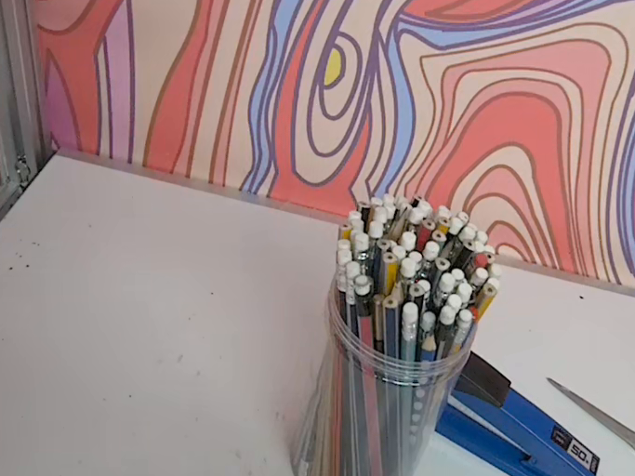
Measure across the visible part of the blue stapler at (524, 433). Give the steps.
Actual size ≈ 5.3 cm
Edges: (501, 471), (539, 409)
Apparent size = √((539 − 501)² + (471 − 409)²) = 73 px
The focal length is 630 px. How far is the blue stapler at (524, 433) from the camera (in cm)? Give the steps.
Distance from the camera = focal length × actual size ÷ apparent size = 630 × 5.3 ÷ 73 = 45.7 cm
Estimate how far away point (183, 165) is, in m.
0.617
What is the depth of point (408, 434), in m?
0.365
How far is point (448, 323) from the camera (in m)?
0.294
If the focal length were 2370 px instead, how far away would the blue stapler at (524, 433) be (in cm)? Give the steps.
Distance from the camera = focal length × actual size ÷ apparent size = 2370 × 5.3 ÷ 73 = 172.1 cm
